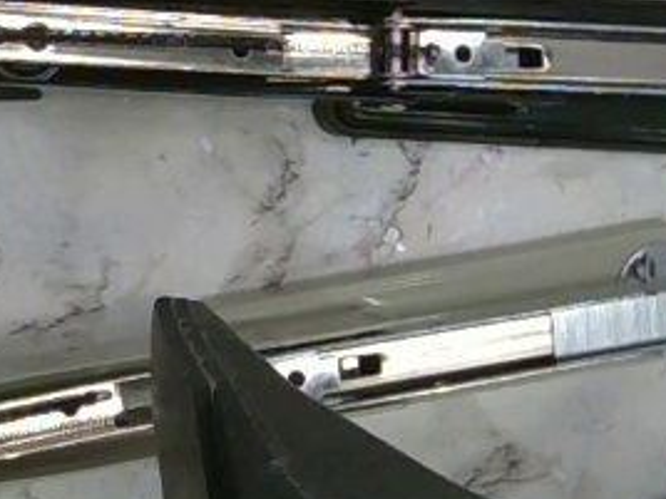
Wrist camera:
i need the depth for the spot at [503, 122]
Tell me briefly.
About 0.287 metres from the camera.

Roughly how far is the spot at [386, 294] from the spot at [503, 122] in the actual scene? Tell me briefly.
I'd say 0.052 metres.

What distance separates the spot at [264, 254] from the camera? Tell me briefly.
I'd say 0.272 metres.

What's the z-distance of the spot at [386, 294] from the camera? Tell me briefly.
0.282 metres or so.

camera to the spot at [195, 110] distance pls
Tell me briefly.
0.260 metres from the camera.

Need depth of the spot at [386, 338] from the camera. Tell me briefly.
Roughly 0.261 metres.

depth of the spot at [438, 50]
Tell me briefly.
0.253 metres, roughly.

From the camera, how far is the spot at [254, 167]? Tell me briefly.
0.268 metres from the camera.

